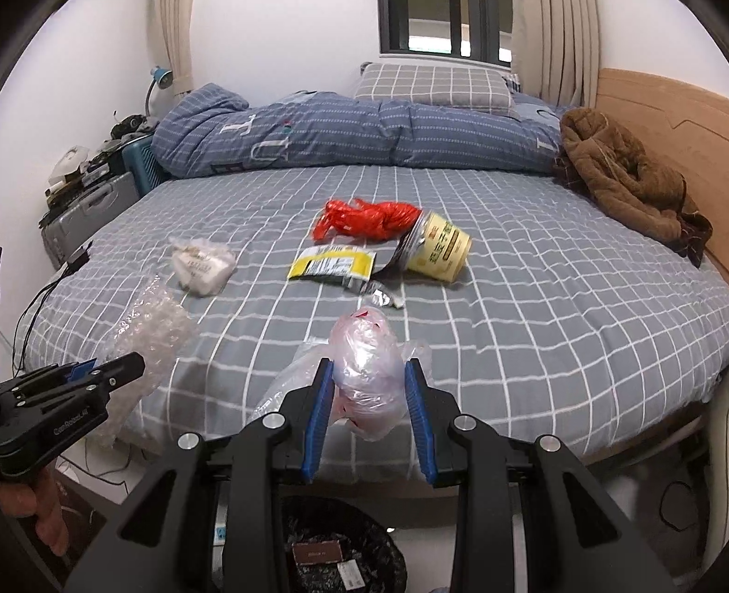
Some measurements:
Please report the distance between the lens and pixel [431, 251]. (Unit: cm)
approximately 31.6 cm
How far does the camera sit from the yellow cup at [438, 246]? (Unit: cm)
approximately 31.4 cm
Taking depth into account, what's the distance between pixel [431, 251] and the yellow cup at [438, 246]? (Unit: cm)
approximately 1.0 cm
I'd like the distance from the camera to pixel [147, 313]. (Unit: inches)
approximately 6.8 in
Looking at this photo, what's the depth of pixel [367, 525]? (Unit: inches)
approximately 12.9 in
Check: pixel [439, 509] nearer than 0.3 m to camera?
no
